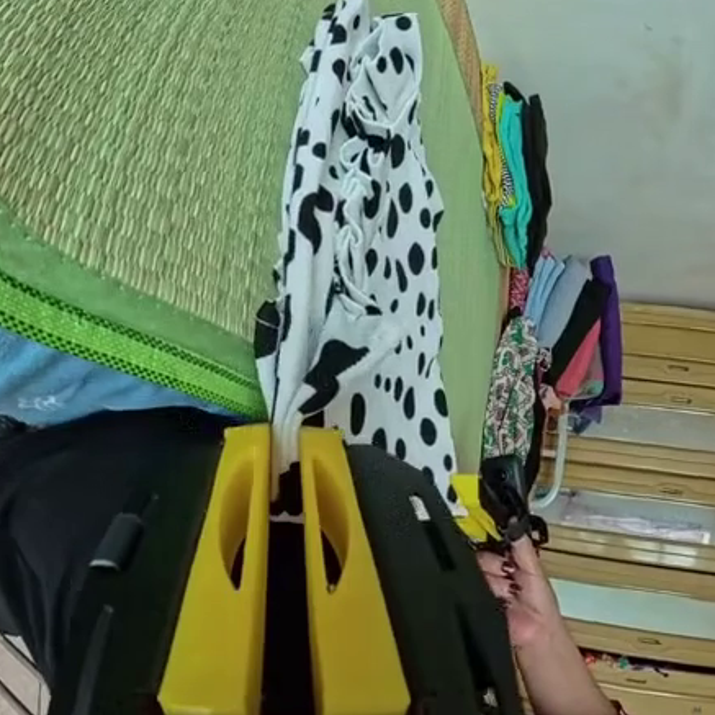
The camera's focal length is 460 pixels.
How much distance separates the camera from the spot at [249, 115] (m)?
about 0.257 m
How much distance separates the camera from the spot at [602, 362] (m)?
about 1.784 m
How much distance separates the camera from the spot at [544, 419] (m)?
about 1.539 m
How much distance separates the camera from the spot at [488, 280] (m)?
about 1.200 m
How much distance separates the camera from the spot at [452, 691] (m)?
about 0.057 m
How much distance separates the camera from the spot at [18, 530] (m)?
about 0.222 m
